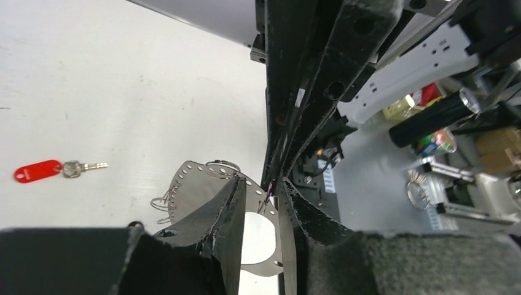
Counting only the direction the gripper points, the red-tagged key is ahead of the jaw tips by 114 millimetres.
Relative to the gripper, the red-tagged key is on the left.
